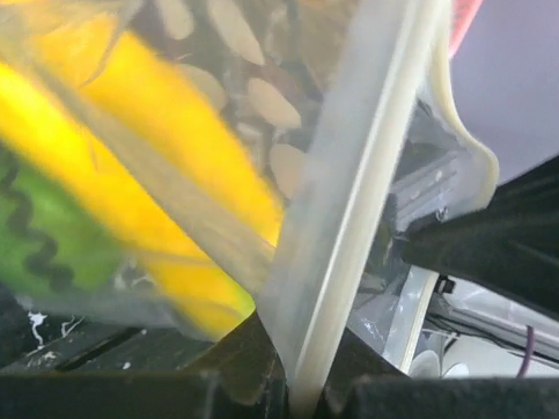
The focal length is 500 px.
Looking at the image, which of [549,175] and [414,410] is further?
[549,175]

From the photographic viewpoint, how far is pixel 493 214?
0.170m

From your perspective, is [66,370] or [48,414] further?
[66,370]

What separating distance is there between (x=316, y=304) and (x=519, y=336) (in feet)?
2.755

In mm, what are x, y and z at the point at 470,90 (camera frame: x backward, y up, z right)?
(-740, 177, 287)

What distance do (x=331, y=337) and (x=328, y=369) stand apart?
1.1cm

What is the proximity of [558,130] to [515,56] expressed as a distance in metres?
0.119

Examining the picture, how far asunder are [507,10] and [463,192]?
60.5cm

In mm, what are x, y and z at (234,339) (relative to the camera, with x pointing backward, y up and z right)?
(-95, -25, -8)

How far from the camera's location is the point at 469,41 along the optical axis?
0.713m

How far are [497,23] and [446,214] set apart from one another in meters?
0.609

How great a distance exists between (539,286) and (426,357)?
817mm

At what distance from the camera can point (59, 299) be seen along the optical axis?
13.47 inches

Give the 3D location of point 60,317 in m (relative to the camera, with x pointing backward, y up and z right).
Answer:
(-0.359, -0.077, -0.154)

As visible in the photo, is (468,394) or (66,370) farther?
(66,370)

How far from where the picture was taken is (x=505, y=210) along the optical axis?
6.63 inches

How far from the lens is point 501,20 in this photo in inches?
26.51

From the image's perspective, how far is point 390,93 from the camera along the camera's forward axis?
0.082m

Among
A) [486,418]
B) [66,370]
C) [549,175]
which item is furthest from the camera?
[66,370]

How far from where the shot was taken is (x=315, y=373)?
7.9 centimetres

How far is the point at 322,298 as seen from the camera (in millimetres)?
87

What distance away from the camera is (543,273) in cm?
17.5

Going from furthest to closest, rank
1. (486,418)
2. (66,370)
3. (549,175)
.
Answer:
(66,370), (549,175), (486,418)
